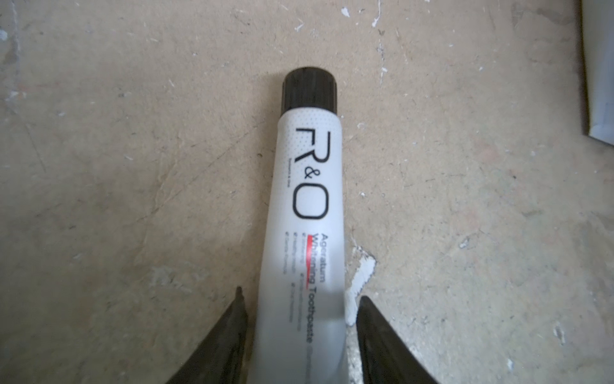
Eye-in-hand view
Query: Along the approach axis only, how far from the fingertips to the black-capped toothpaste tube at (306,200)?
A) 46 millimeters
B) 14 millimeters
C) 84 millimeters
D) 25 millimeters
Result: B)
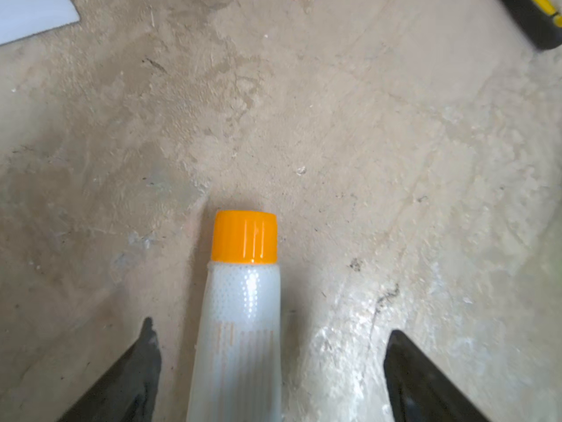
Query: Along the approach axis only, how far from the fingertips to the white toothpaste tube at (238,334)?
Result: 11 millimeters
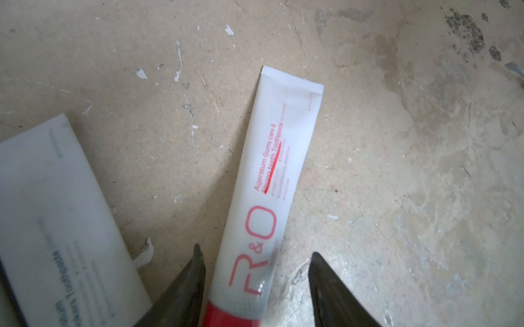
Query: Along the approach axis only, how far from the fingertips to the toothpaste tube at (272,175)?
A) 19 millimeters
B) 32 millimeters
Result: B)
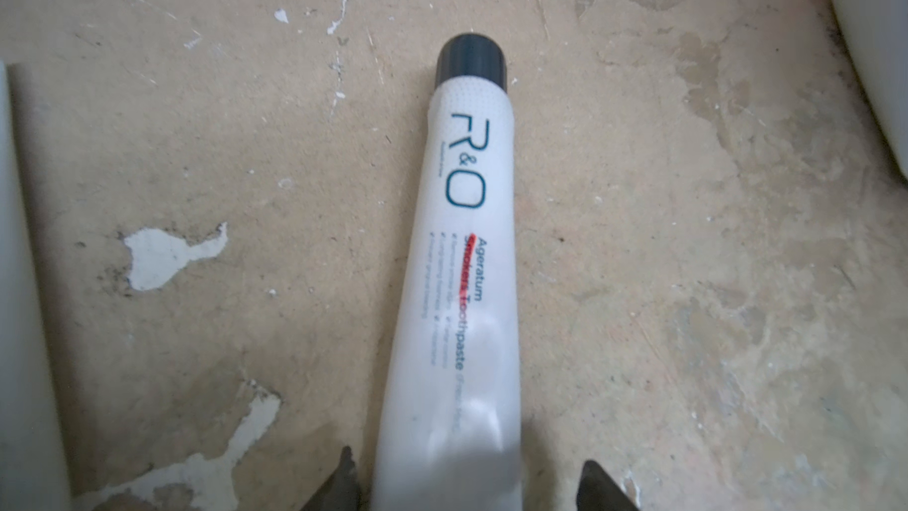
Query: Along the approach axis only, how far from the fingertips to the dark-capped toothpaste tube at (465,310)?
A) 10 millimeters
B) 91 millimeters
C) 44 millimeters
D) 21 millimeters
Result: D)
